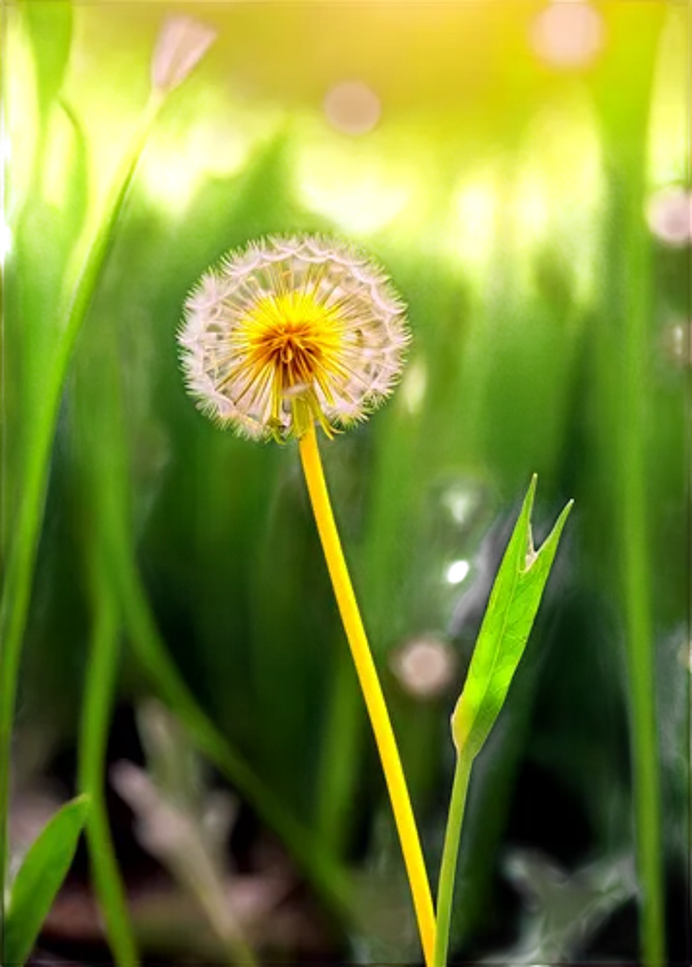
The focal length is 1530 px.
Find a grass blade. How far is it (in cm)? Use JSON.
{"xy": [505, 629], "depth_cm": 28.2}
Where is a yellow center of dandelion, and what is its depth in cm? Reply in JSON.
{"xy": [294, 354], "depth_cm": 29.4}
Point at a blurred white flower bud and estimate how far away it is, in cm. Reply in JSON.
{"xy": [178, 51], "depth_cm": 33.7}
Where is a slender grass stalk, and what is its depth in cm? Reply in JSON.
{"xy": [633, 468], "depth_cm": 34.6}
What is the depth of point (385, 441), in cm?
33.8
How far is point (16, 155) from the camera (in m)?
0.333
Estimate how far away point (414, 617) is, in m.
0.339
